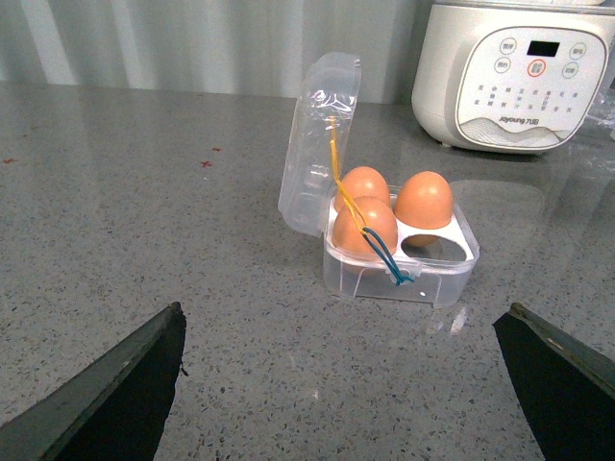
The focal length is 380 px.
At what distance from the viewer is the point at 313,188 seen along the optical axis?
0.738 feet

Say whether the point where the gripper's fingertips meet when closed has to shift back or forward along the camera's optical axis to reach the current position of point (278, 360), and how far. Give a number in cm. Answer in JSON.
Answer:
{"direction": "forward", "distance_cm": 10.8}

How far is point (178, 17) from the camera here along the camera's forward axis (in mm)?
667

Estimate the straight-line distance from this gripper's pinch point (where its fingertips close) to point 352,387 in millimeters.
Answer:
112

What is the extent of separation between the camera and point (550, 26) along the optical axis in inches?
15.82

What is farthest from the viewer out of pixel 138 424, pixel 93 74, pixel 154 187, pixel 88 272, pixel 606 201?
pixel 93 74

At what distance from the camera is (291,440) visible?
172 millimetres

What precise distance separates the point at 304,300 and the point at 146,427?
17.3 cm

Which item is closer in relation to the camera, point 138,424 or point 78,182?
point 138,424

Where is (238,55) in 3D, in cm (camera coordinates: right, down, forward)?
(-12.4, -33.0, 69.5)

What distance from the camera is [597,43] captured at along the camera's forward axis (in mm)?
407

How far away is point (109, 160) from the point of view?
1.411 feet

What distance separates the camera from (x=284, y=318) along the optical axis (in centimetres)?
23.7

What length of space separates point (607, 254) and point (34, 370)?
415 mm

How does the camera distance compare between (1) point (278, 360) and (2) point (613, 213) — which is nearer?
(1) point (278, 360)

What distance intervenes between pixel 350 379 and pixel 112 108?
60.4 cm

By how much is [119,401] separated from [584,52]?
53.1 centimetres

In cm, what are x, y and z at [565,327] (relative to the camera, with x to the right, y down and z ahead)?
(16.5, 5.8, 24.3)

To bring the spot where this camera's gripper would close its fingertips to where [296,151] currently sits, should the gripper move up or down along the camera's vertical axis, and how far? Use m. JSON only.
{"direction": "up", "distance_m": 0.069}

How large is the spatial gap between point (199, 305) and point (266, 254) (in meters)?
0.069

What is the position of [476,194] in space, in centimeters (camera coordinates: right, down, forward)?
(18.0, -4.5, 40.7)

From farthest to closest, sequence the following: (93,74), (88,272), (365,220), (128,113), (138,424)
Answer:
(93,74) → (128,113) → (88,272) → (365,220) → (138,424)

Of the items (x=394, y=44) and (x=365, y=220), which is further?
(x=394, y=44)

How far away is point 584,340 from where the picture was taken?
9.20 inches

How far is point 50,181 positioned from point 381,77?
0.563m

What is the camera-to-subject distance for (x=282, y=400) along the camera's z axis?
0.189 metres

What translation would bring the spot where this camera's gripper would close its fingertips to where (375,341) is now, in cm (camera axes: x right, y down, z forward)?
(3.1, 4.0, 12.3)
